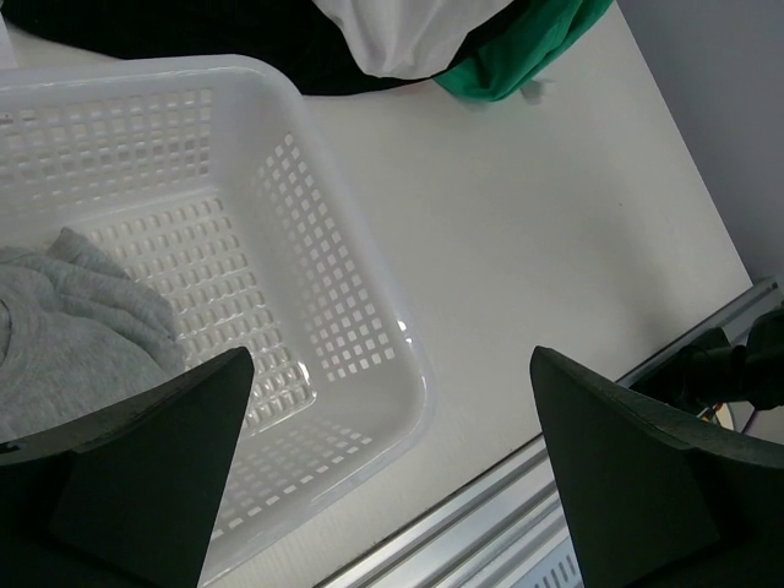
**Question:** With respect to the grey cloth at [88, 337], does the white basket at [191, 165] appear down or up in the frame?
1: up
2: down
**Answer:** 1

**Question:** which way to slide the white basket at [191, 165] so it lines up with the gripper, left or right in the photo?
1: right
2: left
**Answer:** 1

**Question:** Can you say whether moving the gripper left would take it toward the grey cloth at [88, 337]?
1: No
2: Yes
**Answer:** 2

